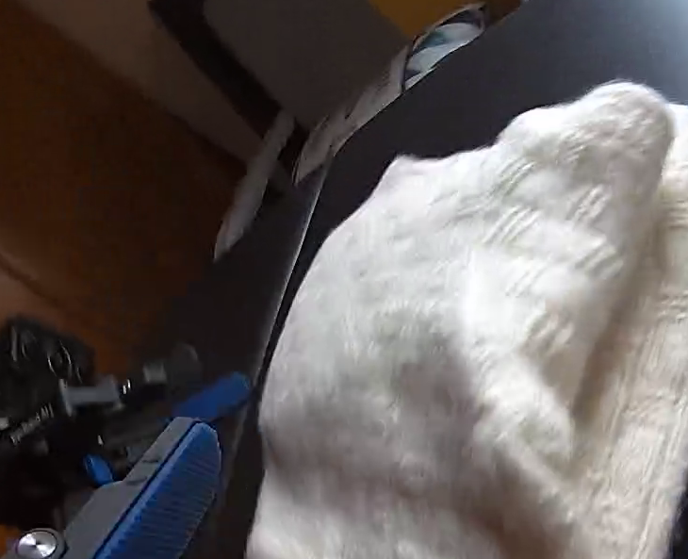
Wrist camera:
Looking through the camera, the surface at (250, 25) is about 1.27 m away.
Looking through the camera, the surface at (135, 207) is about 1.61 m away.
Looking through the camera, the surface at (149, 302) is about 1.53 m away.
